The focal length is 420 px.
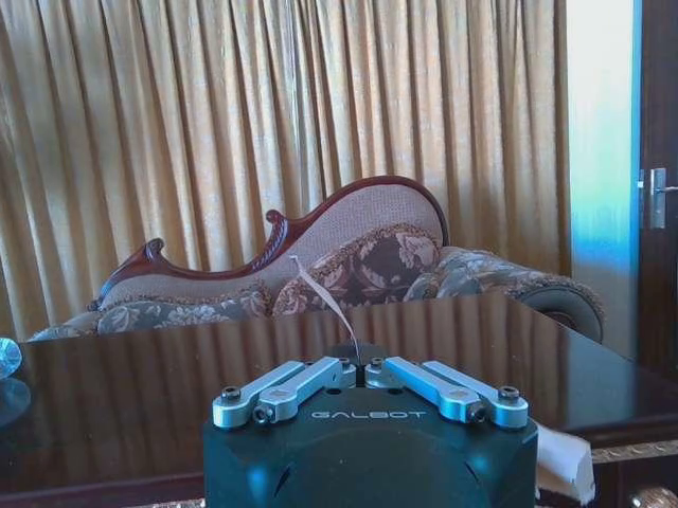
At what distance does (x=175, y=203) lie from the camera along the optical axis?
7.977 ft

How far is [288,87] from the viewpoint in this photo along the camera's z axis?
93.06 inches

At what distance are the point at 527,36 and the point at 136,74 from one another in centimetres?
228.8

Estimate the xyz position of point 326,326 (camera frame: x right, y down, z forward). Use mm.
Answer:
(-13, 115, 685)

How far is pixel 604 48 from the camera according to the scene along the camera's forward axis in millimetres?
1809

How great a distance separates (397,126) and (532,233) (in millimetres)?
1087

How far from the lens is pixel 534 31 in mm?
2451

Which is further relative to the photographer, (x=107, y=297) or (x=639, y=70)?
(x=107, y=297)

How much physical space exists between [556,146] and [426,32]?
1.043 metres

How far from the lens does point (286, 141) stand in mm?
2404

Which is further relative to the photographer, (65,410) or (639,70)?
(639,70)

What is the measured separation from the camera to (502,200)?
253.6 cm

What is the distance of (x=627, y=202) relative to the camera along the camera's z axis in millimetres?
1759

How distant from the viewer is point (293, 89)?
236.8 cm

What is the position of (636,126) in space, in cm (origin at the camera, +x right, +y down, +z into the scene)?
(122.5, -53.0, 166.9)

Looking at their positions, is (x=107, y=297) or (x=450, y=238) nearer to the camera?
(x=107, y=297)

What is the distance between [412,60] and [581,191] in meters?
1.193
